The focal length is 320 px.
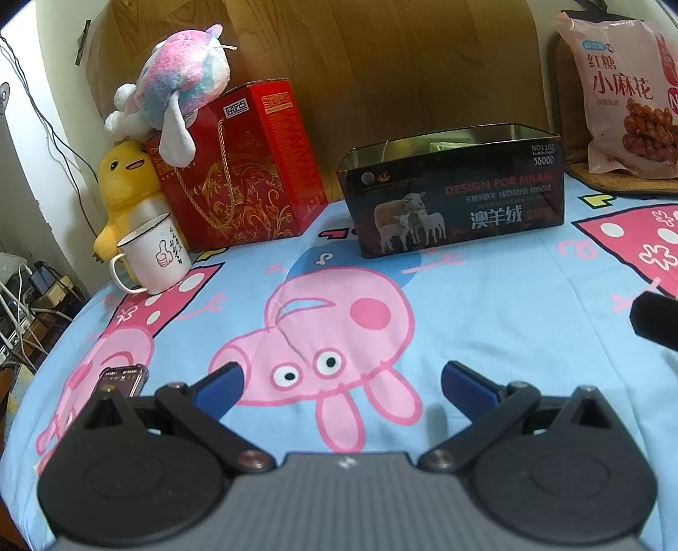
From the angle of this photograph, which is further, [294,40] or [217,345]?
[294,40]

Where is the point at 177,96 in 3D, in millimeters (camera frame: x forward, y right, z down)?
(282, -201, -232)

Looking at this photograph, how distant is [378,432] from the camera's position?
0.492ft

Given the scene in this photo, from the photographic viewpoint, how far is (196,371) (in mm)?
225

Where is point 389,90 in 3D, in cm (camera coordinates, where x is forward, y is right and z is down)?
(36.5, 5.8, -27.4)

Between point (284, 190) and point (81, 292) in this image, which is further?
point (81, 292)

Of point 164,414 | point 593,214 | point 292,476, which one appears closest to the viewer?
point 292,476

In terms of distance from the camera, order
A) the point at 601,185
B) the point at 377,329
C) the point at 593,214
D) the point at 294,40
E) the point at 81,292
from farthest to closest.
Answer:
the point at 81,292, the point at 294,40, the point at 601,185, the point at 593,214, the point at 377,329

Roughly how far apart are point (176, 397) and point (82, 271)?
69.0cm

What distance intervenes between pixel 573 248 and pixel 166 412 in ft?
0.939

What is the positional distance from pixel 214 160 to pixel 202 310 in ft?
0.625

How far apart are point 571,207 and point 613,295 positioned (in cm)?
14.8

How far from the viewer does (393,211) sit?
0.258 meters

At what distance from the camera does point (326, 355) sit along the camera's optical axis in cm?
20.5

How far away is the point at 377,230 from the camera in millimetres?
271

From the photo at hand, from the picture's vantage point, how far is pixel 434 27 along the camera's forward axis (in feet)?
0.953

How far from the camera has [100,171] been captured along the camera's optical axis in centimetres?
35.1

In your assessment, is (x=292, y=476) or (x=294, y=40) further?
(x=294, y=40)

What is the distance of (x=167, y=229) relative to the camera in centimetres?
35.9

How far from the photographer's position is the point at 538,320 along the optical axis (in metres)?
0.172

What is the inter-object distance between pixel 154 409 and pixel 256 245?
1.120ft

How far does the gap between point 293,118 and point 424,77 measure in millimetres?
187

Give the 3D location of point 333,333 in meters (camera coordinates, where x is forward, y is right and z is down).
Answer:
(0.220, -0.010, 0.029)
